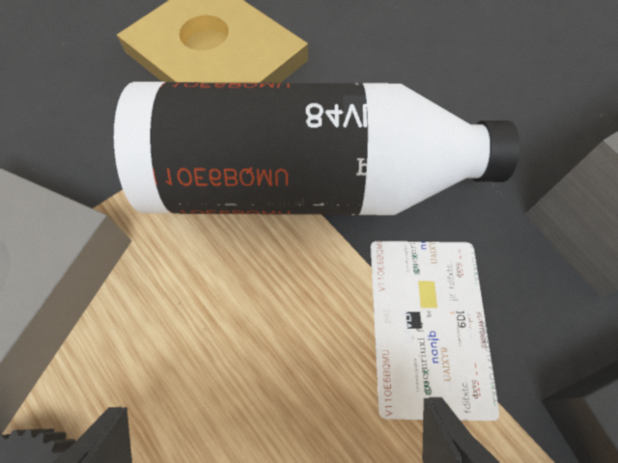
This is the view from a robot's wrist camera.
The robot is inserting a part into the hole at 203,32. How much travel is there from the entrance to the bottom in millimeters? around 12 mm
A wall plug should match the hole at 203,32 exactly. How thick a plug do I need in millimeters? around 31 mm
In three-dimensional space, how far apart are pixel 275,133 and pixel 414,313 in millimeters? around 109 mm
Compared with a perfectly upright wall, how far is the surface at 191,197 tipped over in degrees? around 13 degrees
